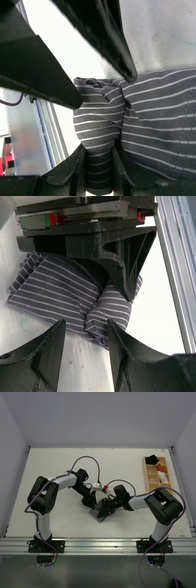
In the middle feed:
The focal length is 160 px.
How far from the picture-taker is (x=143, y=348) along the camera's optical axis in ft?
0.267

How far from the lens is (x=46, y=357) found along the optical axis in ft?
0.270

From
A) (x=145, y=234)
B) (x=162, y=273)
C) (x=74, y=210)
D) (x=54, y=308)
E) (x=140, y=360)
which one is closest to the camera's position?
(x=140, y=360)

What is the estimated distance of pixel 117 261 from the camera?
0.111 meters

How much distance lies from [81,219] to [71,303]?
0.337 ft

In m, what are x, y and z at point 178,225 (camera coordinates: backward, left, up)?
(-0.295, -0.149, 0.126)

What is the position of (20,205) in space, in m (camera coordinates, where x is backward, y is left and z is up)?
(-0.089, 0.044, 0.050)

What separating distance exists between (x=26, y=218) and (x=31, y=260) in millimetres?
74

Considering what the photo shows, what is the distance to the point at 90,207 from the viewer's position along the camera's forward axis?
0.252 feet

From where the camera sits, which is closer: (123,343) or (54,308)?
(123,343)

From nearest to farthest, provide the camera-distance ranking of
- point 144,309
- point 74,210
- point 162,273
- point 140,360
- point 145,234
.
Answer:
1. point 140,360
2. point 74,210
3. point 145,234
4. point 144,309
5. point 162,273

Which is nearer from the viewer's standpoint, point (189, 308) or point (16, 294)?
point (16, 294)

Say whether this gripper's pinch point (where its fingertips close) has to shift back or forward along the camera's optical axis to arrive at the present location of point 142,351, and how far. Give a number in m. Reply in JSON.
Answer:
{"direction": "back", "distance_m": 0.070}

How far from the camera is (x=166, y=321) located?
9.70 inches

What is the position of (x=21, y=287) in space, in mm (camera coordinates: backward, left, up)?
(-154, 75, 6)

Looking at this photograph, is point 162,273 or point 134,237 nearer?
point 134,237

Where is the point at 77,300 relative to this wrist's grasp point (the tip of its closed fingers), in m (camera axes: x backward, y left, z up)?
(-0.026, 0.012, 0.018)

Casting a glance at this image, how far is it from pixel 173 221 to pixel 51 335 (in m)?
0.298

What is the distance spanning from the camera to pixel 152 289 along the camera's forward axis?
245 mm

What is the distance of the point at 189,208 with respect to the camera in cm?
31.6

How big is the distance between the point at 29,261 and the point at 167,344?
220 mm

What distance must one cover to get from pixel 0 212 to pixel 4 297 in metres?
0.116

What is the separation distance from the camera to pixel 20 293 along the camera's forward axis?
0.504ft

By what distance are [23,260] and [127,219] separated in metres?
0.121

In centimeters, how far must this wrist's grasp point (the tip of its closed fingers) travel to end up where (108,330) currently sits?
2.5

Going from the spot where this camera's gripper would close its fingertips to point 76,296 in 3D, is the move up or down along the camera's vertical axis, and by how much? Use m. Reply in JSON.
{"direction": "up", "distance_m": 0.023}

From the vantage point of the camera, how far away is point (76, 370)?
0.175 meters
